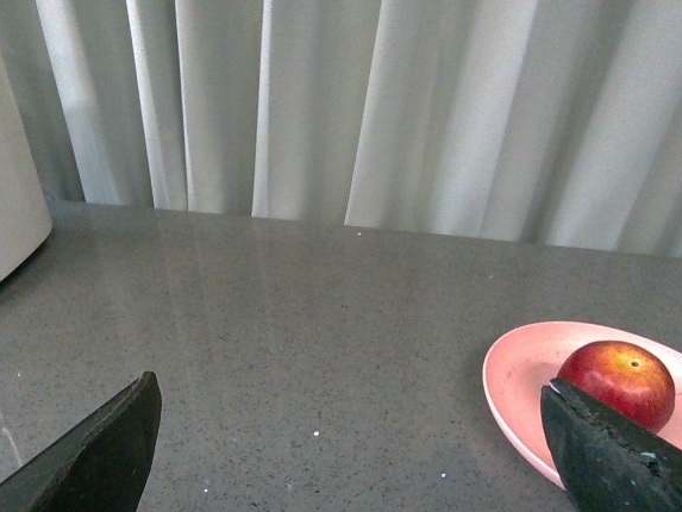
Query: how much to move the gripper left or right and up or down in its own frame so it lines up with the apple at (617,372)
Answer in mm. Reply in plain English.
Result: The in-plane displacement from the gripper axis to the apple at (617,372) amounts to 233 millimeters right and 164 millimeters down.
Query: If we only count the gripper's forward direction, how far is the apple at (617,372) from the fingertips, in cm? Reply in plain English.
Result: The axial distance from the jaws to the apple at (617,372) is 20.5 centimeters.
